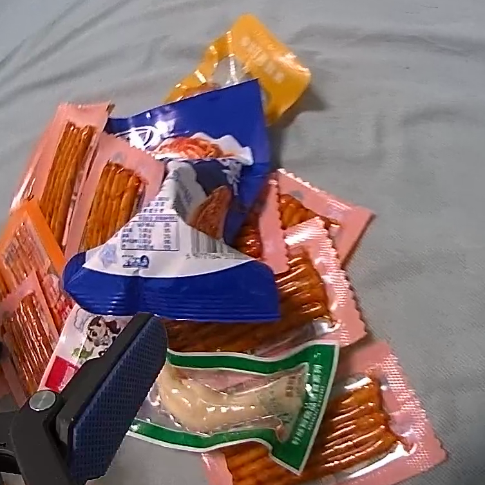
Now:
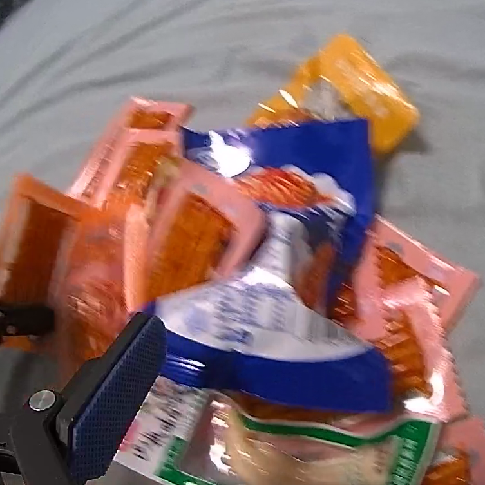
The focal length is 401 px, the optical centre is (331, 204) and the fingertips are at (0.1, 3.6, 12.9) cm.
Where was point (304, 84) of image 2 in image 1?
[214, 63]
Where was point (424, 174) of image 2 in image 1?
[321, 128]
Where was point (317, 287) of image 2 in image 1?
[214, 223]
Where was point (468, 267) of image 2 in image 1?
[364, 206]
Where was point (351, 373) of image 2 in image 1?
[237, 282]
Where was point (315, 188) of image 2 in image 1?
[219, 148]
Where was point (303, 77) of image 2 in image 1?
[213, 57]
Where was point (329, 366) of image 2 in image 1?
[215, 277]
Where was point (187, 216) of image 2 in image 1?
[110, 181]
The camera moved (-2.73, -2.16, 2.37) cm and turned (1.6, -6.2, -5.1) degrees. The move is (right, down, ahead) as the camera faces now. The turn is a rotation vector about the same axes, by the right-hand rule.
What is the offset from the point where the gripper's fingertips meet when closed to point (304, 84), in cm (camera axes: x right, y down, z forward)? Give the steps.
Match in image 1: (214, 63)
Lens distortion: too large to triangulate
Depth by eye ≈ 22.7 cm
Right of the camera ≈ -1.6 cm
Down from the camera ≈ -7.0 cm
Offset = (right, down, depth) − fingertips = (-1.6, -7.0, 22.7) − (0.1, 3.6, 12.9) = (-1.7, -10.6, 9.8) cm
Between the fingers? no
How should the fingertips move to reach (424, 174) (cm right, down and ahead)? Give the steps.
Match in image 1: (321, 128)
Lens distortion: small
Corrected for the turn = (321, 128) rotated by (-1.6, 6.2, 5.1) degrees = (371, 141)
Shift in x = 371 − 424 = -53 px
Pixels from centre = 371 − 331 = 40 px
Depth = (focal length × move right − pixels from centre × move ahead) ÷ shift = (401 × (-2.73) − 40 × 2.37) ÷ (-53) = (-1094.73 − 94.8) ÷ (-53) = -1189.53 ÷ (-53) = 22.4 cm
Right of the camera = (x − centre x) × depth ÷ focal length = (424 − 331) × 22.4 ÷ 401 = 5.2 cm
Down from the camera = (y − centre y) × depth ÷ focal length = (174 − 204) × 22.4 ÷ 401 = -1.7 cm
Offset = (right, down, depth) − fingertips = (5.2, -1.7, 22.4) − (0.1, 3.6, 12.9) = (5.1, -5.3, 9.5) cm
Between the fingers? no
